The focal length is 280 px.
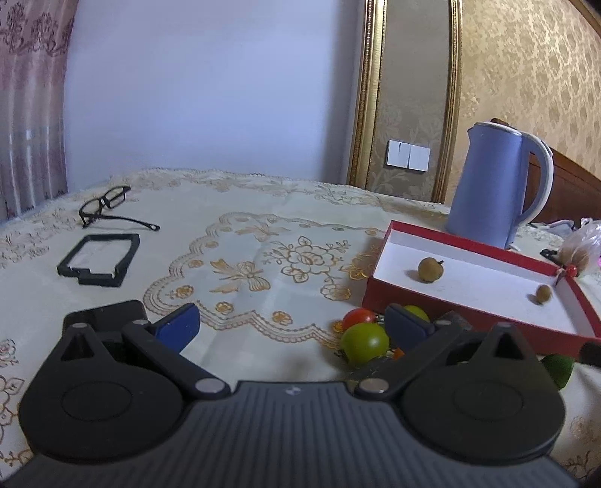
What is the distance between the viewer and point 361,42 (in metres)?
0.777

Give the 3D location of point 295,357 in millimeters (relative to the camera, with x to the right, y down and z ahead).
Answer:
(2, 89, 194)

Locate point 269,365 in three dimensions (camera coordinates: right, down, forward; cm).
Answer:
(-1.6, 9.1, 18.3)

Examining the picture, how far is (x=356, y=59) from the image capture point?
0.838m

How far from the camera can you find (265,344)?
20.2 centimetres

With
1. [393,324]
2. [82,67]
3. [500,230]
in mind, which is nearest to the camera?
[393,324]

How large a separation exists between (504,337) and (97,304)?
0.957 feet

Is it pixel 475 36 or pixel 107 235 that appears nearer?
pixel 107 235

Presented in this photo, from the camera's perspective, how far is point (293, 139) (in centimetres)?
98.1

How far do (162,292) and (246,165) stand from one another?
2.704ft

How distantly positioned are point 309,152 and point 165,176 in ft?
1.777

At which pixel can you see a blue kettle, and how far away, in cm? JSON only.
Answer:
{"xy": [492, 184], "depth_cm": 39.9}

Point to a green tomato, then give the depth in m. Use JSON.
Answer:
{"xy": [365, 342], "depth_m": 0.179}

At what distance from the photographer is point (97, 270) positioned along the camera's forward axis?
25.5 centimetres

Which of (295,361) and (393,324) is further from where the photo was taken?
(295,361)

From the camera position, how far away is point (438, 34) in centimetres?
74.7

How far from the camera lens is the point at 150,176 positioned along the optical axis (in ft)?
2.172

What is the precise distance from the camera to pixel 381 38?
0.746 metres

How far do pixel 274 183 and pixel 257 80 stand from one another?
0.475 metres
